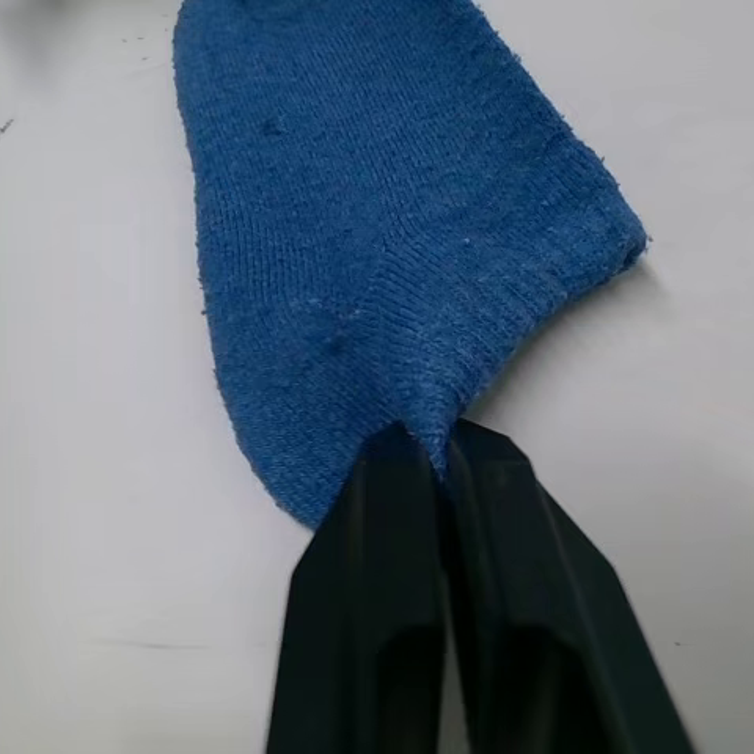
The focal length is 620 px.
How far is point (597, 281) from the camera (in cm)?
10.5
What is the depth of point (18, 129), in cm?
14.7
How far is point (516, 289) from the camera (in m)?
0.103
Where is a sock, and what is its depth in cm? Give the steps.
Location: (401, 204)
Endpoints: (199, 269), (634, 215)
Size in pixels = √((634 - 199)² + (269 - 215)²) = 438 px
Real size ≈ 8.0 cm
Distance from the camera = focal length × real size / size in pixels = 620 × 8.0 / 438 = 11.3 cm
